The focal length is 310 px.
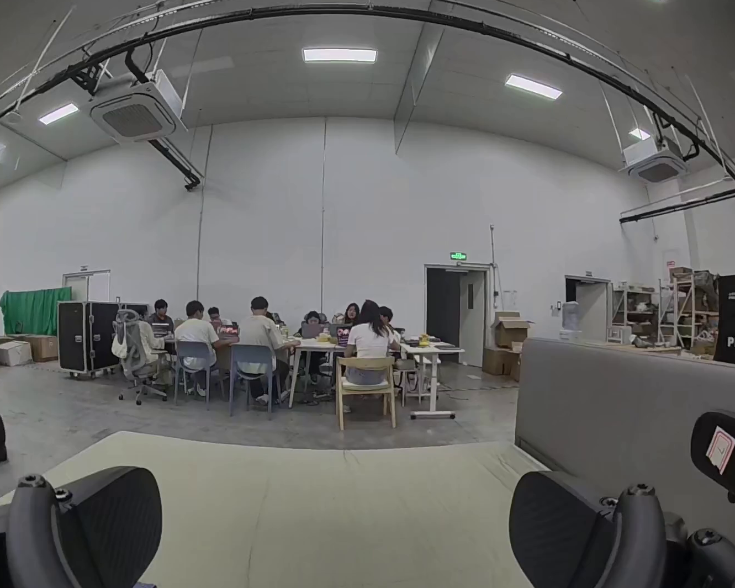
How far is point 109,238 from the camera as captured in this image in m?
5.515

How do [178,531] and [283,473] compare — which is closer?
[178,531]

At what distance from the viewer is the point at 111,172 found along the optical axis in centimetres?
560.6

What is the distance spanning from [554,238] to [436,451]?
24.019 ft

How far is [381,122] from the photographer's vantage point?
255.07 inches

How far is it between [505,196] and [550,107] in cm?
238.3

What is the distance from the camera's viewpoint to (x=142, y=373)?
3.009 metres

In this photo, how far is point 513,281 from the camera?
6.601 meters

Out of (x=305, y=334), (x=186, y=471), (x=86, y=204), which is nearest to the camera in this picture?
(x=186, y=471)

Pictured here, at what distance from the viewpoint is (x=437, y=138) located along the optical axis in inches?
259.95

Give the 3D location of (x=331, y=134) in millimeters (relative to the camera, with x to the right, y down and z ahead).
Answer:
(-719, -3508, 6316)

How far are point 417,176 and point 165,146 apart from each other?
497.4 centimetres

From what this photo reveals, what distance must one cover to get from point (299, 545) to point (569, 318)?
4.985 metres

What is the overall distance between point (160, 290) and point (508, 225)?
7.739 m

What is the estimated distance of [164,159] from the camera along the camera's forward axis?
5.812 meters

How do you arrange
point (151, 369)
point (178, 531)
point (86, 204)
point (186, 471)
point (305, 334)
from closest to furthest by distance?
point (178, 531)
point (186, 471)
point (151, 369)
point (305, 334)
point (86, 204)

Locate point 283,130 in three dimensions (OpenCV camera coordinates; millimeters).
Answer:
(-1764, -3658, 6196)

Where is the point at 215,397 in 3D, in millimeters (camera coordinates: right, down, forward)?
(-1951, 1324, 3573)

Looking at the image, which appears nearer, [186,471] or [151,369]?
[186,471]

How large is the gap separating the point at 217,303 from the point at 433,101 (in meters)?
6.081

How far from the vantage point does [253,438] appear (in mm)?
2442

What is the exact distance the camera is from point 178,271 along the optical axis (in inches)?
224.33

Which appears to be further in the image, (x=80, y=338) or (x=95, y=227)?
(x=95, y=227)
